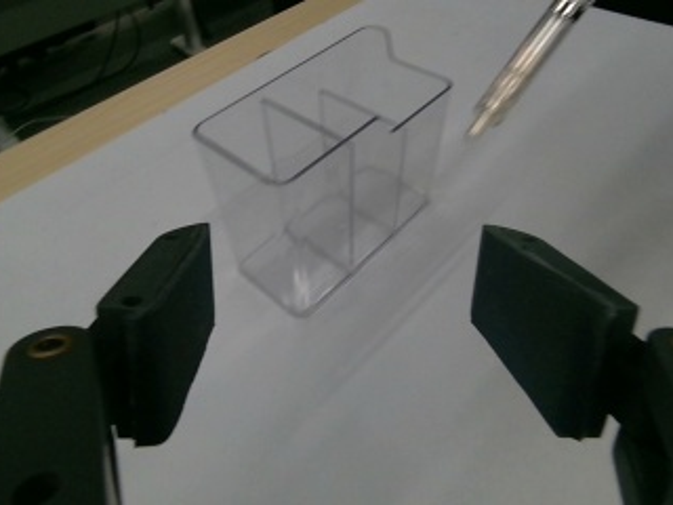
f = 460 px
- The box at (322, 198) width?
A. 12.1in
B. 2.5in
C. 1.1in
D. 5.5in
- D.
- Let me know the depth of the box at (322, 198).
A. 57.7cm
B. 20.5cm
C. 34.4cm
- B.
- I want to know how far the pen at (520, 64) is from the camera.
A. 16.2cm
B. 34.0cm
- A.
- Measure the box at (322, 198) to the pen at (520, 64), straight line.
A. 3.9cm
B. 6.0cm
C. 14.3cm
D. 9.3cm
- D.
